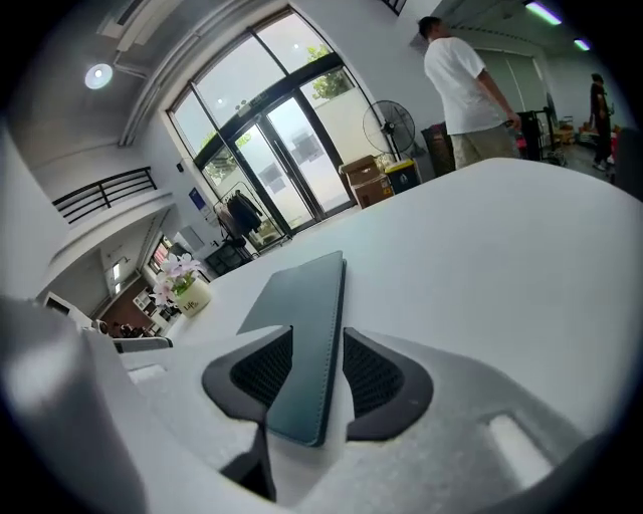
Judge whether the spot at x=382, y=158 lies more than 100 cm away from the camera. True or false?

true

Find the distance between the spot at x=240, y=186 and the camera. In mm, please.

2673 mm

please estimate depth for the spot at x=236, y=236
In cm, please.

280.6 cm

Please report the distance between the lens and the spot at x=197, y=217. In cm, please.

297.7 cm

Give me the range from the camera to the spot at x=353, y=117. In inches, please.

79.4 in

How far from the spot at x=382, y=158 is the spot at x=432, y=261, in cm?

289.4 cm

